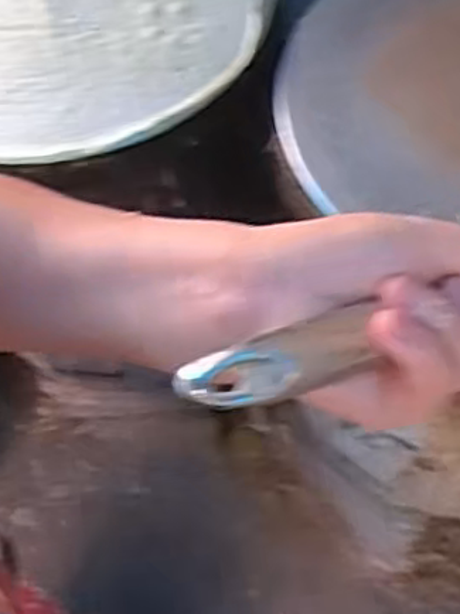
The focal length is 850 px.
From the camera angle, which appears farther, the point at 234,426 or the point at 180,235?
the point at 234,426

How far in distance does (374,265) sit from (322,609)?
1.162 m

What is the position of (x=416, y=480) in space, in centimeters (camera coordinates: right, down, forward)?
(19.4, 17.8, 93.9)

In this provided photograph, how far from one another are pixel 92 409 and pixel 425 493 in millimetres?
486

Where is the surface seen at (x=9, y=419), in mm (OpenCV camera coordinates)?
(-378, 189, 1476)

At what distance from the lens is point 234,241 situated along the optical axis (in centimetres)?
31.7

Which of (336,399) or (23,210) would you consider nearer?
(336,399)

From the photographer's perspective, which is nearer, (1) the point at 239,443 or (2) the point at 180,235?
(2) the point at 180,235

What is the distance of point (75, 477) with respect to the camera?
1.474 m

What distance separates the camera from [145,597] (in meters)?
1.432

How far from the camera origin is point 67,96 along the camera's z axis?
0.661 m

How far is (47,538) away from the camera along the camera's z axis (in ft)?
4.833

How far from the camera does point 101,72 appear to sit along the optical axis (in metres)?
0.670

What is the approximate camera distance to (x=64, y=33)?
0.689 metres

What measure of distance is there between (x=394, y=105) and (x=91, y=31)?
0.256 meters

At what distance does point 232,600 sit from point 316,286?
119.4cm

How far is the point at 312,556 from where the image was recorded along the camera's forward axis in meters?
1.376

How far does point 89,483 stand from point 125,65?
0.947 meters

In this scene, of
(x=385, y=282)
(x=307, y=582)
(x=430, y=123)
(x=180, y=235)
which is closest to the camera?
(x=385, y=282)

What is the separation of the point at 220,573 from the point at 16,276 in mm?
1144

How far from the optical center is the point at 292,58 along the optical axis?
67.7 centimetres

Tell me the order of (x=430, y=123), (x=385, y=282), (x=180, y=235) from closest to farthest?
1. (x=385, y=282)
2. (x=180, y=235)
3. (x=430, y=123)

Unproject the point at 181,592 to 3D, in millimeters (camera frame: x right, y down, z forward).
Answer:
(-79, 446, 1423)
